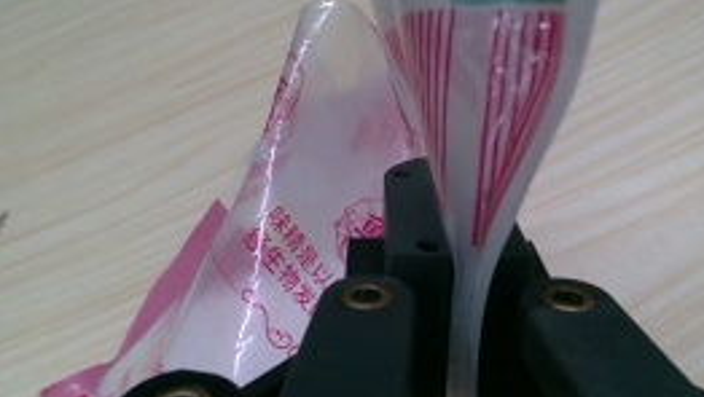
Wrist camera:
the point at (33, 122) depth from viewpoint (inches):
12.0
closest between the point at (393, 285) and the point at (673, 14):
point at (393, 285)
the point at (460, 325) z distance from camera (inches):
3.3
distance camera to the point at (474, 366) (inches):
3.2
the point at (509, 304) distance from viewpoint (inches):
3.2
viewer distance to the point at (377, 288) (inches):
3.1
